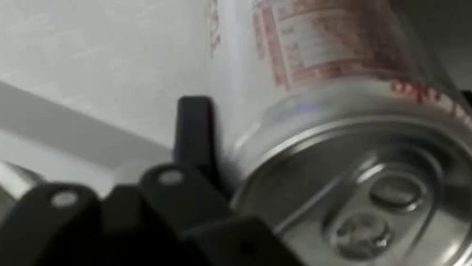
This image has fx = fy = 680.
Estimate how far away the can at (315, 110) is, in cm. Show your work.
Actual size ~ 5.0 cm
Edges: (216, 121), (460, 95)
Size in the image = sqrt((460 - 216)**2 + (121 - 95)**2) = 245 px
Depth = focal length * actual size / size in the image = 680 * 5.0 / 245 = 13.9 cm
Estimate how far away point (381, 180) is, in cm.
13.6
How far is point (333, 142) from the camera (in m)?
0.130
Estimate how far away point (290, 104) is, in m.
0.132
